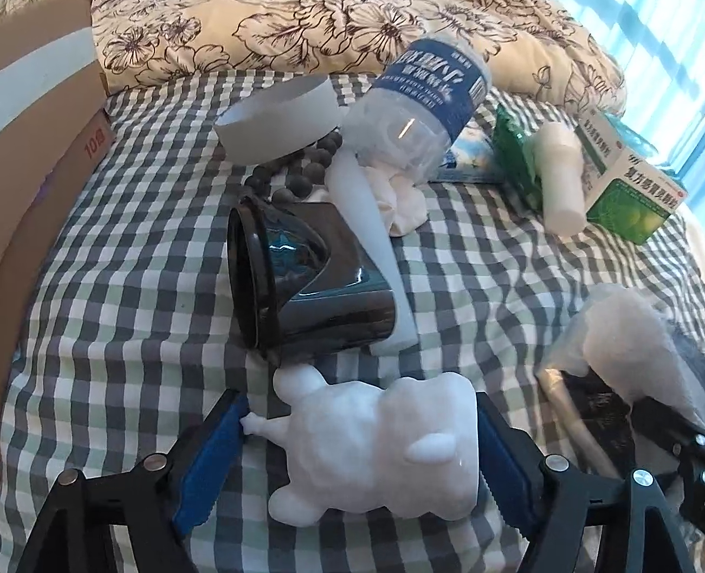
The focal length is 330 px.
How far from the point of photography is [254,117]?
16.2 cm

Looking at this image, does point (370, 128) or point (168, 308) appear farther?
point (370, 128)

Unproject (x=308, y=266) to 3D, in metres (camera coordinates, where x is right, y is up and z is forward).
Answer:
(-0.014, 0.006, 0.107)

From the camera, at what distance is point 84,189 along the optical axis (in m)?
0.178

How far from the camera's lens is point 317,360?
0.428 ft

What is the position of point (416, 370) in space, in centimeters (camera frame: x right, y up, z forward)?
(2.7, -3.5, 13.4)

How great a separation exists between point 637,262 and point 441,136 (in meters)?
0.206

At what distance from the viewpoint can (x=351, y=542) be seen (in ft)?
0.302

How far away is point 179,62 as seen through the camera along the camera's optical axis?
0.248m

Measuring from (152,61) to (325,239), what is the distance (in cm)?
31.4

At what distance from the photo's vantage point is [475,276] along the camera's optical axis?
0.167m

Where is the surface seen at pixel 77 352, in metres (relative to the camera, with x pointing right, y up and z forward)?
(-0.124, -0.027, 0.111)

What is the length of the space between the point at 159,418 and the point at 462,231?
0.596ft

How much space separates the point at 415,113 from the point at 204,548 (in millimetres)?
216

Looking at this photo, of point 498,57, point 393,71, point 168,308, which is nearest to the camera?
point 168,308

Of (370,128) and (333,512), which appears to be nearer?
(333,512)

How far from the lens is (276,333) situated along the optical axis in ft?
0.328

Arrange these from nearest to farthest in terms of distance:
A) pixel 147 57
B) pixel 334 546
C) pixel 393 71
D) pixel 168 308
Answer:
pixel 334 546
pixel 168 308
pixel 393 71
pixel 147 57

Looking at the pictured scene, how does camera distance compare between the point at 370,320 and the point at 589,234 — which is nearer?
the point at 370,320

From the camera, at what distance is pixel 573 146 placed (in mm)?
200

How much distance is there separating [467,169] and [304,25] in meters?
0.226

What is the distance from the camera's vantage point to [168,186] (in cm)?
18.5

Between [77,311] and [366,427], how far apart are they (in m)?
0.144
